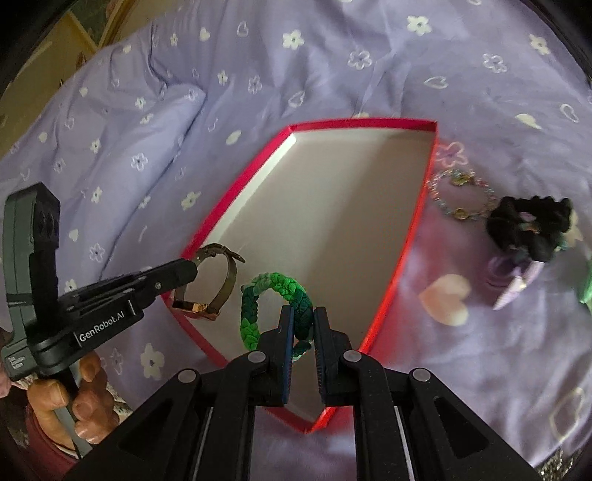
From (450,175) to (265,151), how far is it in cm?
22.7

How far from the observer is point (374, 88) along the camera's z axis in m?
0.273

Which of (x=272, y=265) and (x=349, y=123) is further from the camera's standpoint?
(x=349, y=123)

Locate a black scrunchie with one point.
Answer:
(529, 222)

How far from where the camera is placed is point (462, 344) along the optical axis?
0.101 metres

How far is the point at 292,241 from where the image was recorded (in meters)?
0.209

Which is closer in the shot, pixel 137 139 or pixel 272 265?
pixel 272 265

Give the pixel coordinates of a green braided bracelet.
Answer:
[259, 303]

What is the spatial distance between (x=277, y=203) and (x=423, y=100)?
242mm

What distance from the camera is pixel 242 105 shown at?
1.370 feet

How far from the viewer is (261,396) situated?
62mm

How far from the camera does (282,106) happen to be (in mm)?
359

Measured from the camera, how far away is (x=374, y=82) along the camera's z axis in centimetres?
27.5

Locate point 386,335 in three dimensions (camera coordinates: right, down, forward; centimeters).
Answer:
(5.2, 5.0, 12.6)

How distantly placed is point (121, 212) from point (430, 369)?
24.43 inches

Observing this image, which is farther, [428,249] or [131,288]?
[428,249]

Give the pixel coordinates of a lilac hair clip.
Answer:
(518, 281)

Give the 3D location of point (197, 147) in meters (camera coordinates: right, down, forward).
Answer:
(-0.248, -0.254, 0.459)

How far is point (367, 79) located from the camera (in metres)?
0.282

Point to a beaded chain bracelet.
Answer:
(459, 196)

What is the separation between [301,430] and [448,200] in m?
0.195
